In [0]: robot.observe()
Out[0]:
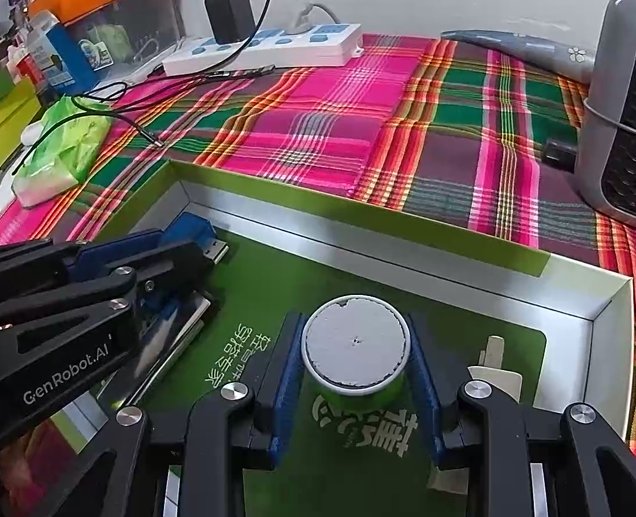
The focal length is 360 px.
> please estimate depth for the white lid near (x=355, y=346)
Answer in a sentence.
From the viewpoint of this photo, the white lid near (x=355, y=346) is 10.7 cm away.
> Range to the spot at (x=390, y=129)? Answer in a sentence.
In this image, the depth of the spot at (x=390, y=129) is roughly 22.0 cm.
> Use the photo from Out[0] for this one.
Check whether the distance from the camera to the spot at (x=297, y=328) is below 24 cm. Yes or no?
Yes
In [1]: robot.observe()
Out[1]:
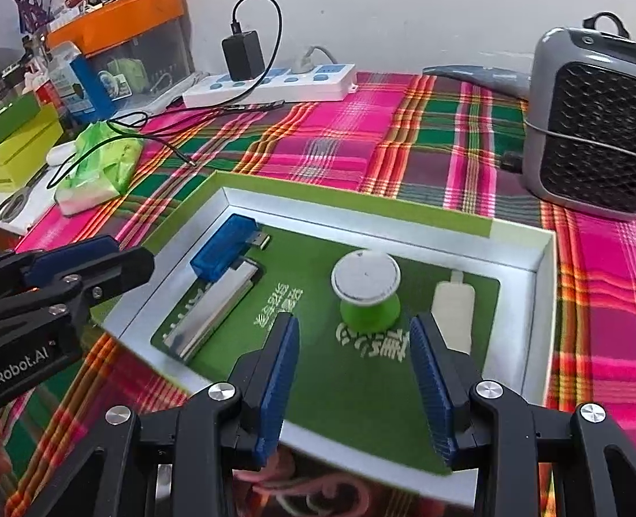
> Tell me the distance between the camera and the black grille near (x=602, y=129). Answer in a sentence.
Judging by eye, the black grille near (x=602, y=129) is 16.0 cm from the camera.
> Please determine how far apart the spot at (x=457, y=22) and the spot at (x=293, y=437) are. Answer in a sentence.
From the spot at (x=457, y=22) to the spot at (x=293, y=437) it is 59.8 cm.
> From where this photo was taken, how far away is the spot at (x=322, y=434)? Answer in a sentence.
The depth of the spot at (x=322, y=434) is 15.5 cm.
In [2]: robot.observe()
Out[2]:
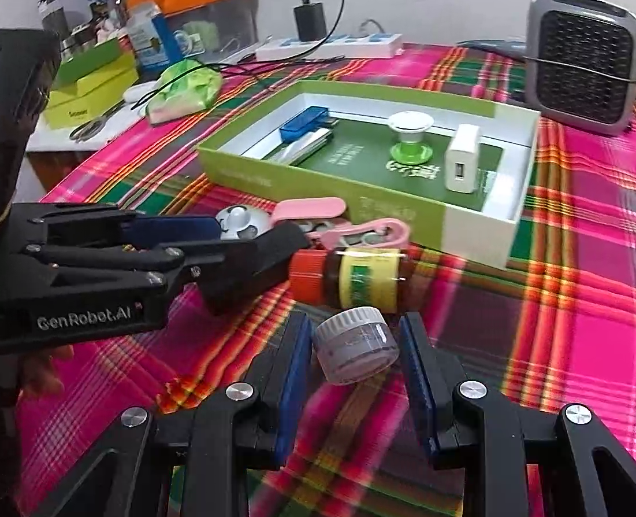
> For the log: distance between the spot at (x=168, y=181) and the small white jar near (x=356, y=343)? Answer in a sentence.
As the crow flies, the spot at (x=168, y=181) to the small white jar near (x=356, y=343) is 27.1 cm.
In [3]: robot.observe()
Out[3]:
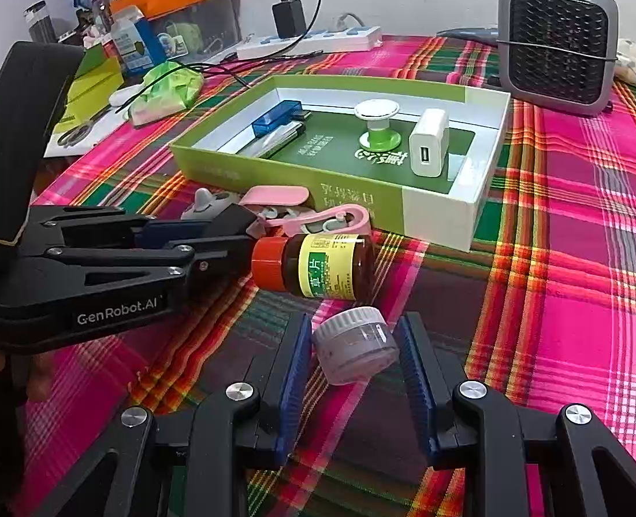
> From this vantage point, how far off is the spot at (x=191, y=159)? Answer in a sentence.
The camera sees the spot at (x=191, y=159) at a depth of 26.4 cm.
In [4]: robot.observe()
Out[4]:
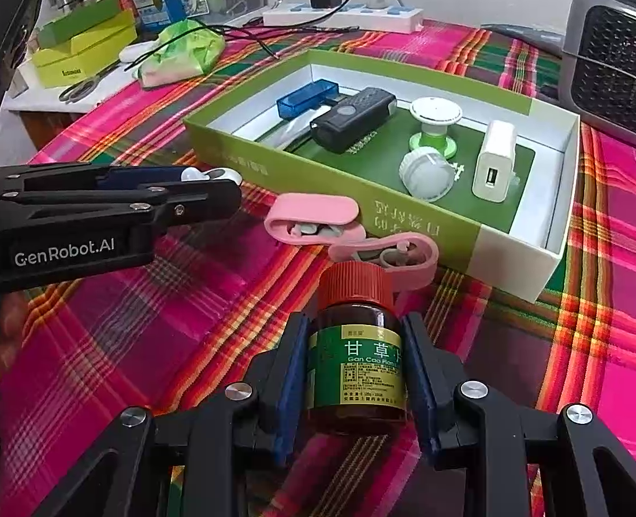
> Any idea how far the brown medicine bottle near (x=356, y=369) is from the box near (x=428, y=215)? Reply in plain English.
Straight-line distance, the brown medicine bottle near (x=356, y=369) to the box near (x=428, y=215): 8.1 cm.
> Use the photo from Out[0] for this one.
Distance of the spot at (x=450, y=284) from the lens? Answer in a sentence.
Looking through the camera, the spot at (x=450, y=284) is about 15.0 cm away.
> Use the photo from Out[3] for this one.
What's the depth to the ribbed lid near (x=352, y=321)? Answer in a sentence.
The range from the camera to the ribbed lid near (x=352, y=321) is 11.7 cm.
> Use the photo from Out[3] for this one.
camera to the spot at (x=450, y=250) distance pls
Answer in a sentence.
The spot at (x=450, y=250) lies at roughly 18.2 cm from the camera.
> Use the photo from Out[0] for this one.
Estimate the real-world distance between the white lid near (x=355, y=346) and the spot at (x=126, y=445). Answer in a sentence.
The vector from the white lid near (x=355, y=346) to the spot at (x=126, y=445) has a length of 7.1 cm.
